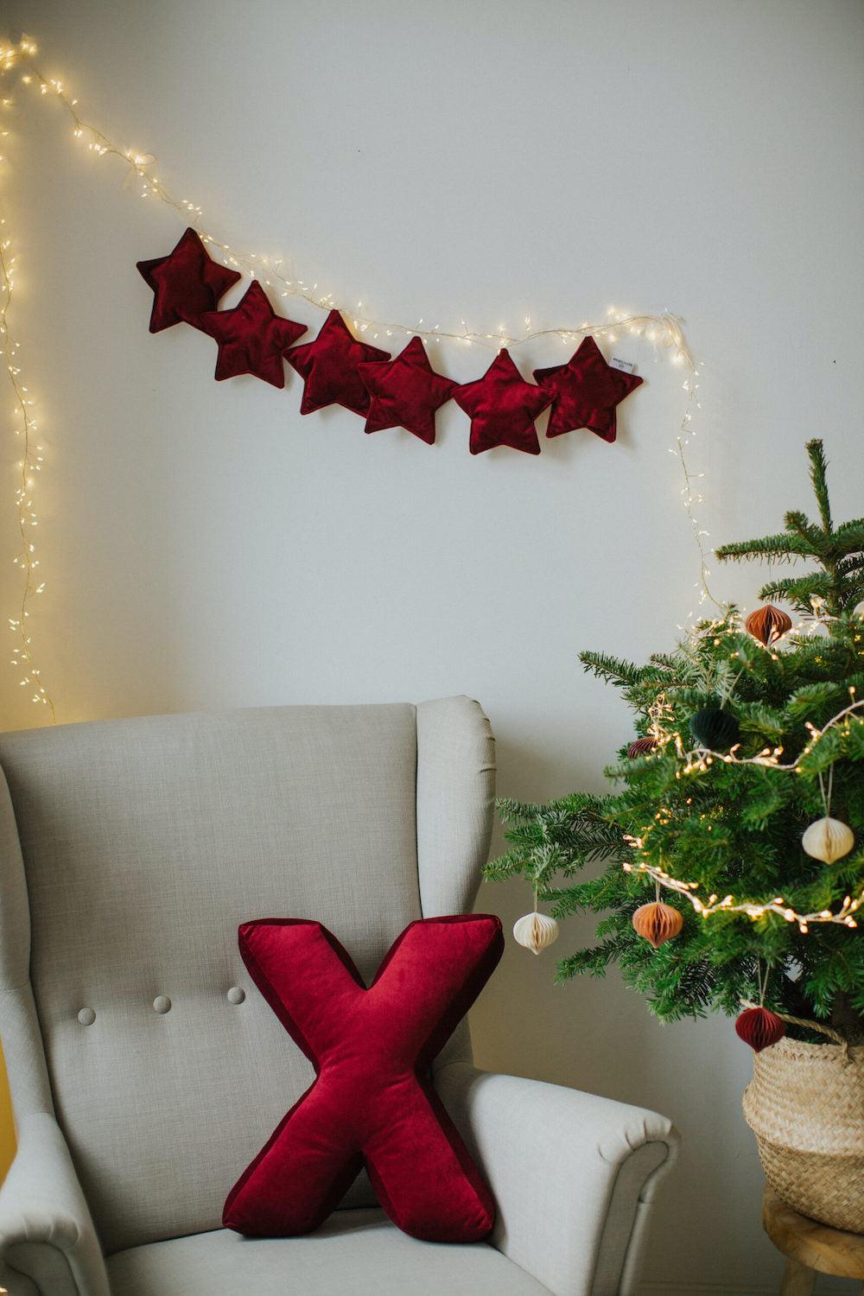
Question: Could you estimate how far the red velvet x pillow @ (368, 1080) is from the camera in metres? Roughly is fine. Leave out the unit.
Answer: 1.7

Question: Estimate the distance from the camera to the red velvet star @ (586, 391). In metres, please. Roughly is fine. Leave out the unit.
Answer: 2.2

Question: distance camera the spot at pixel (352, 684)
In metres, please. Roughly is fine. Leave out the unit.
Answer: 2.2

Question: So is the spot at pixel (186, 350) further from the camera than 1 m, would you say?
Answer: Yep

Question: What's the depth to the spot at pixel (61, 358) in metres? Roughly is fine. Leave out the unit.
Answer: 2.1

